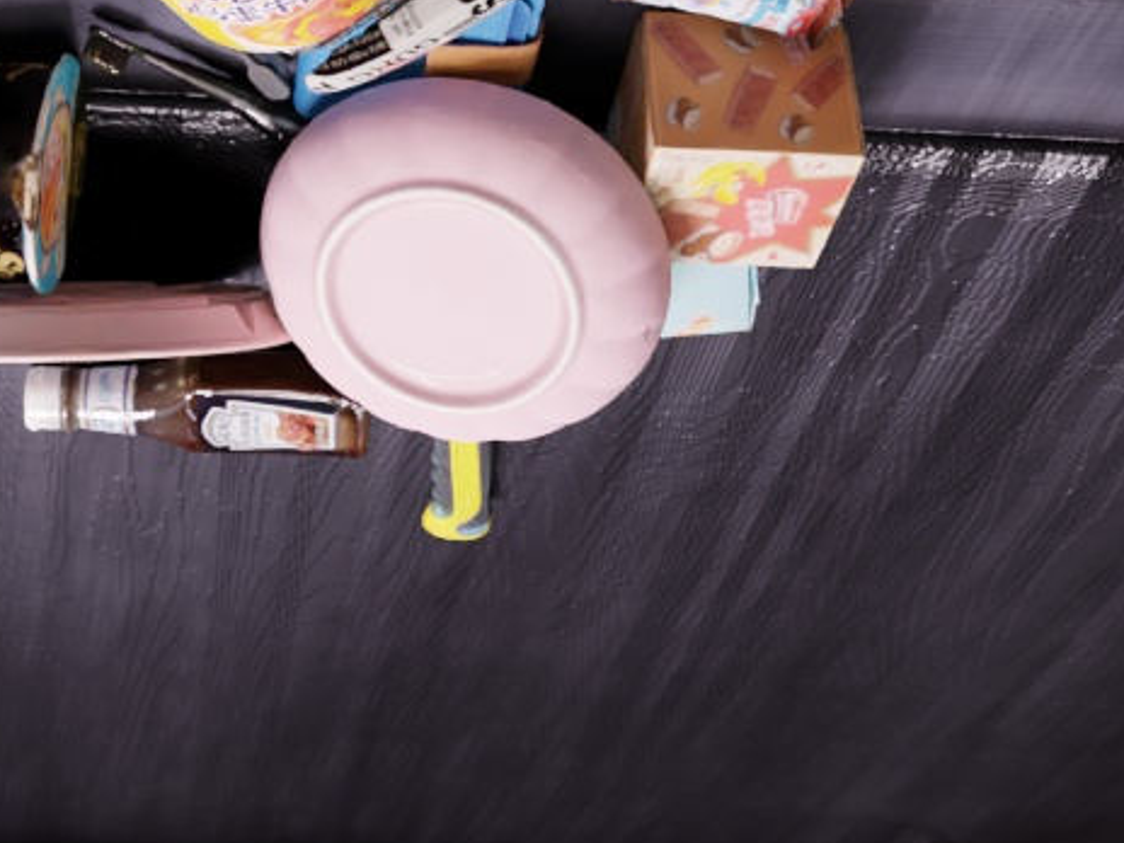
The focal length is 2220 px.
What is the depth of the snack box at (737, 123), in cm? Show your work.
Edges: (735, 23), (735, 265)
Physical span: about 11.0 cm
Span in pixels = 265 - 23 = 242 px
Depth = focal length * physical span / span in pixels = 2220 * 11.0 / 242 = 100.9 cm
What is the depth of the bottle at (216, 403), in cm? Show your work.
Edges: (23, 411), (367, 420)
Physical span: about 19.5 cm
Span in pixels = sqrt((367 - 23)^2 + (420 - 411)^2) = 344 px
Depth = focal length * physical span / span in pixels = 2220 * 19.5 / 344 = 125.8 cm
